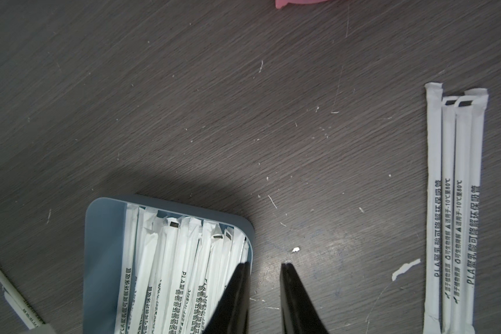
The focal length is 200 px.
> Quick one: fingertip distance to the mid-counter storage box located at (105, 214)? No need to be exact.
Around 22 cm
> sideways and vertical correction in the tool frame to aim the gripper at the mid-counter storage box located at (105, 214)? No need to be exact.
19 cm to the left, then 6 cm down
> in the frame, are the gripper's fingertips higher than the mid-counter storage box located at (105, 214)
No
